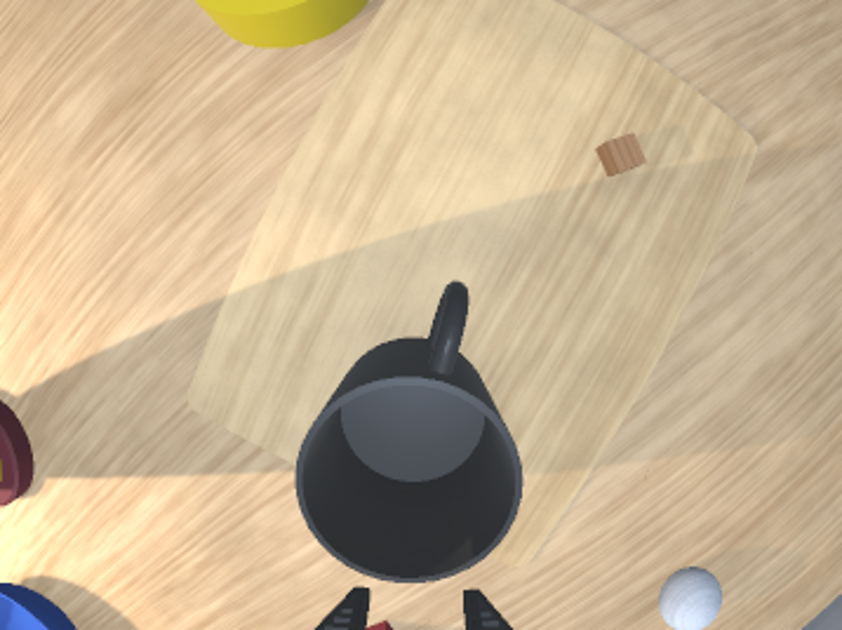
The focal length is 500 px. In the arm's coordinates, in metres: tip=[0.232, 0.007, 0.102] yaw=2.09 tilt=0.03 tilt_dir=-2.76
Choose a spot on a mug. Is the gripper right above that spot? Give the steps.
Mug: at (410, 459)
Going straight down, the gripper lands at: (419, 443)
Offset right in the picture ~ -0.005 m
Offset up in the picture ~ -0.010 m
Picture right, in the arm's axes = (cos(yaw), sin(yaw)) = (cos(2.09), sin(2.09)) = (-0.496, 0.868)
Picture up, in the arm's axes = (-sin(yaw), cos(yaw)) = (-0.868, -0.496)
Move = offset right * picture right + offset up * picture up = -0.005 * (-0.496, 0.868) + (-0.010) * (-0.868, -0.496) = (0.011, 0.001) m
Goal = tip + move = (0.232, 0.007) + (0.011, 0.001) = (0.243, 0.008) m
Distance to move = sqrt(0.011**2 + 0.001**2) = 0.011 m
Lined up (within 0.02 m)? 0.011 < 0.02, so yes
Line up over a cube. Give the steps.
Cube: at (619, 153)
Going straight down, the gripper lands at: (419, 443)
Offset right in the picture ~ 0.108 m
Offset up in the picture ~ 0.173 m
Picture right, in the arm's axes = (cos(yaw), sin(yaw)) = (cos(2.09), sin(2.09)) = (-0.496, 0.868)
Picture up, in the arm's axes = (-sin(yaw), cos(yaw)) = (-0.868, -0.496)
Move = offset right * picture right + offset up * picture up = 0.108 * (-0.496, 0.868) + 0.173 * (-0.868, -0.496) = (-0.204, 0.008) m
Goal = tip + move = (0.232, 0.007) + (-0.204, 0.008) = (0.028, 0.015) m
Distance to move = sqrt((-0.204)**2 + 0.008**2) = 0.204 m
Lined up before moving (within 0.02 m)? 0.204 >= 0.02, so no
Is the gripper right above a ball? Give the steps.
Ball: at (690, 600)
Going straight down, the gripper lands at: (419, 443)
Offset right in the picture ~ 0.189 m
Offset up in the picture ~ -0.103 m
Picture right, in the arm's axes = (cos(yaw), sin(yaw)) = (cos(2.09), sin(2.09)) = (-0.496, 0.868)
Picture up, in the arm's axes = (-sin(yaw), cos(yaw)) = (-0.868, -0.496)
Move = offset right * picture right + offset up * picture up = 0.189 * (-0.496, 0.868) + (-0.103) * (-0.868, -0.496) = (-0.004, 0.215) m
Goal = tip + move = (0.232, 0.007) + (-0.004, 0.215) = (0.228, 0.222) m
Distance to move = sqrt((-0.004)**2 + 0.215**2) = 0.215 m
Lined up (within 0.02 m)? 0.215 >= 0.02, so no
